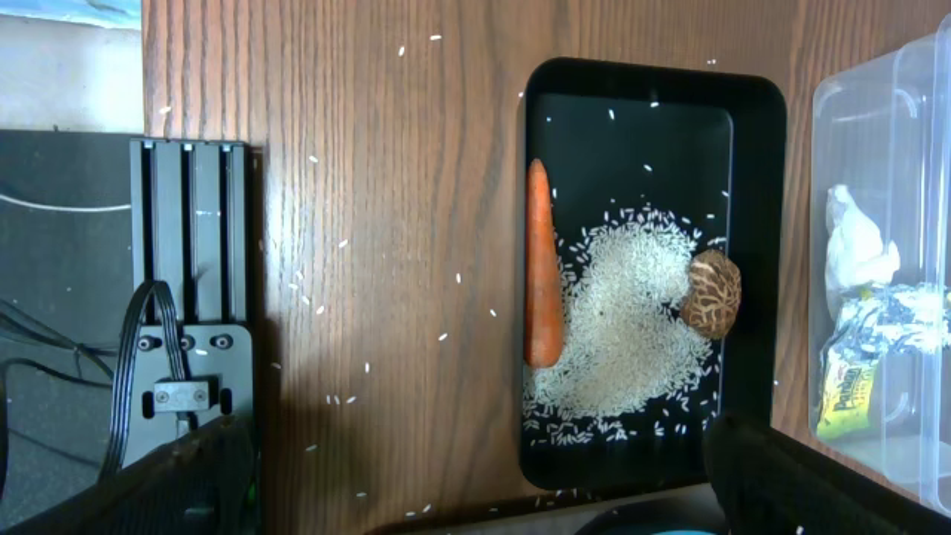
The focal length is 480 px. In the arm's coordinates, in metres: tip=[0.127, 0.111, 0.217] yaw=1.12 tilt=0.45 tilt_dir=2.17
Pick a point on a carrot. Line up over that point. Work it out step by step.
Carrot: at (543, 280)
Spot straight below the gripper: (397, 296)
Error right in the image ≈ 0.091 m
Error up in the image ≈ 0.012 m
Image right, in the arm's axes = (cos(yaw), sin(yaw)) = (cos(1.12), sin(1.12)) = (0.436, 0.900)
Image up, in the arm's axes = (-sin(yaw), cos(yaw)) = (-0.900, 0.436)
Move = error right · image right + error up · image up = 0.091 · (0.436, 0.900) + 0.012 · (-0.900, 0.436) = (0.029, 0.087) m
Target = tip + move = (0.127, 0.111) + (0.029, 0.087) = (0.156, 0.198) m
Distance to move = √(0.029² + 0.087²) = 0.092 m
Lined up to begin with (within 0.02 m)? 0.092 ≥ 0.02, so no
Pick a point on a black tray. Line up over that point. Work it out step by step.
Black tray: at (699, 124)
Spot straight below the gripper: (397, 296)
Error right in the image ≈ 0.218 m
Error up in the image ≈ 0.123 m
Image right, in the arm's axes = (cos(yaw), sin(yaw)) = (cos(1.12), sin(1.12)) = (0.436, 0.900)
Image up, in the arm's axes = (-sin(yaw), cos(yaw)) = (-0.900, 0.436)
Move = error right · image right + error up · image up = 0.218 · (0.436, 0.900) + 0.123 · (-0.900, 0.436) = (-0.016, 0.250) m
Target = tip + move = (0.127, 0.111) + (-0.016, 0.250) = (0.111, 0.361) m
Distance to move = √((-0.016)² + 0.250²) = 0.251 m
Lined up to begin with (within 0.02 m)? 0.251 ≥ 0.02, so no
